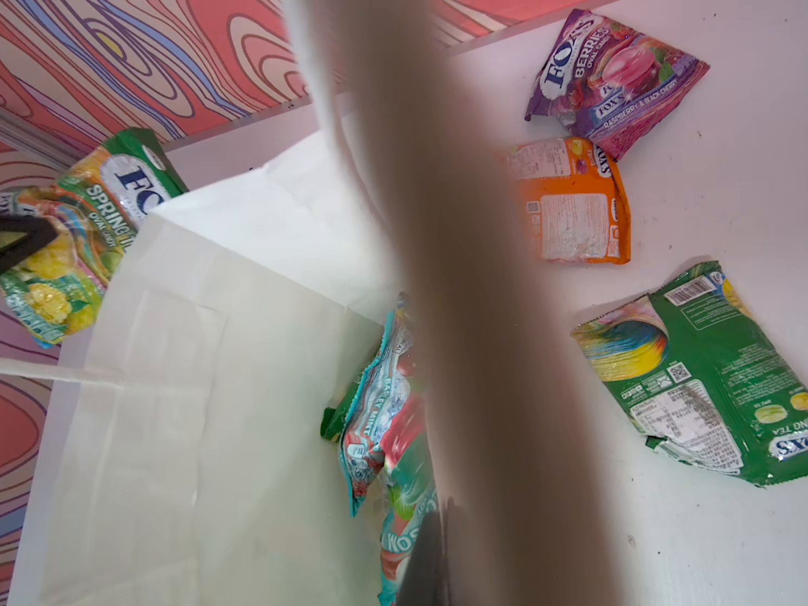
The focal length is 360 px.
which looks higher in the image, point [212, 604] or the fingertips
The fingertips are higher in the image.
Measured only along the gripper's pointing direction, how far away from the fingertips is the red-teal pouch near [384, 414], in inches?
Around 4.5 inches forward.
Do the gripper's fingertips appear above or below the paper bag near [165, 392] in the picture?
In the picture, the gripper's fingertips are below the paper bag near [165, 392].
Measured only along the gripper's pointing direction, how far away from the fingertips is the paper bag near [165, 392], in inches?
Around 2.9 inches forward.
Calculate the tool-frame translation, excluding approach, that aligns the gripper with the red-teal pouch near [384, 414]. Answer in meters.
Go 0.031 meters to the left and 0.061 meters down.
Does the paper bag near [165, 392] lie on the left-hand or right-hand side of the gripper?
Confirmed: left.
